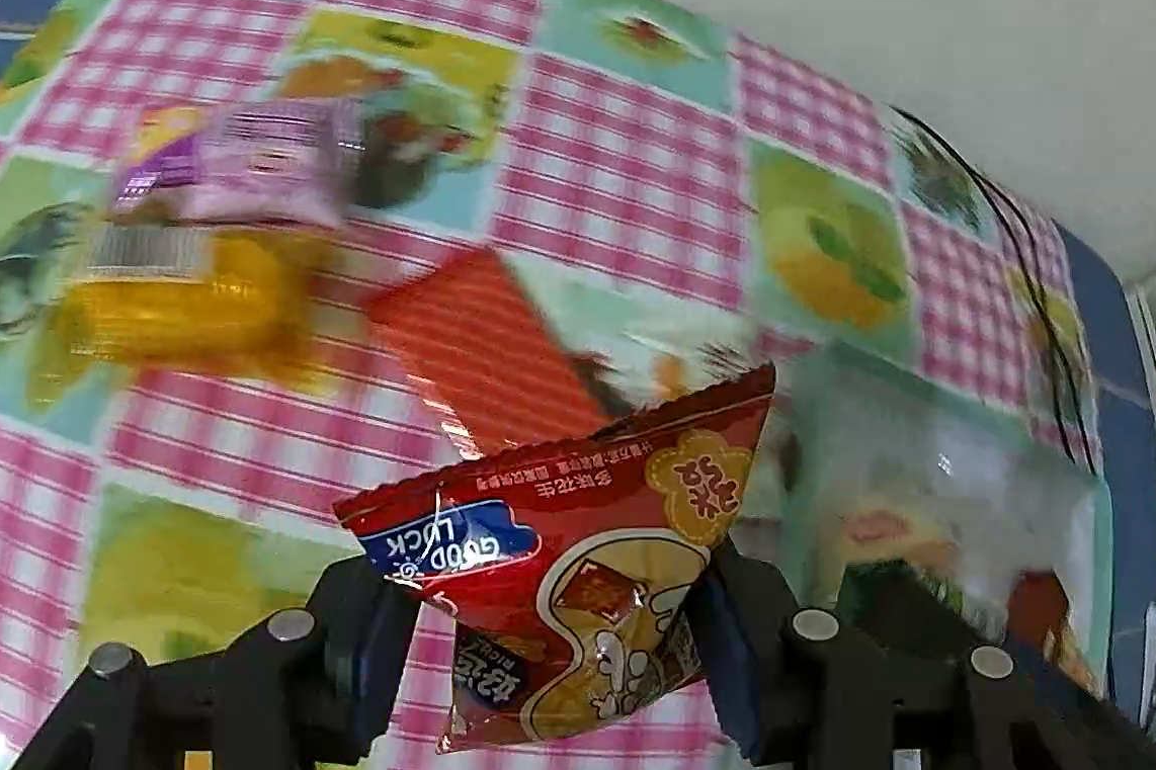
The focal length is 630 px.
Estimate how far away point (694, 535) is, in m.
0.087
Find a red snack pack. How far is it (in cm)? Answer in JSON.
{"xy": [562, 555], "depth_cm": 8.3}
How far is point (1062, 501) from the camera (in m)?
0.304
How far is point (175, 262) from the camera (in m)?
0.174
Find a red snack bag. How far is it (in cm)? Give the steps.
Location: (467, 332)
Endpoints: (426, 401), (544, 325)
Size in pixels = sqrt((544 - 426)**2 + (401 - 325)**2) = 140 px
Actual size ~ 5.4 cm
Distance = focal length * actual size / size in pixels = 630 * 5.4 / 140 = 24.3 cm
